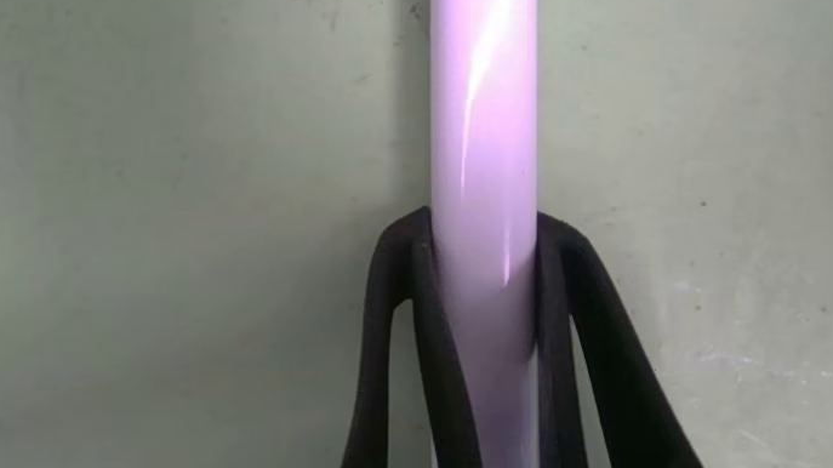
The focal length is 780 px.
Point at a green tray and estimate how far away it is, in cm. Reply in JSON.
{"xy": [11, 193], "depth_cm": 13.0}
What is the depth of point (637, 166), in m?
0.129
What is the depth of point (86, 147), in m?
0.129
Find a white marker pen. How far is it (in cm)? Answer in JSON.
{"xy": [481, 69], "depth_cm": 11.0}
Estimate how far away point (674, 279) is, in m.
0.131
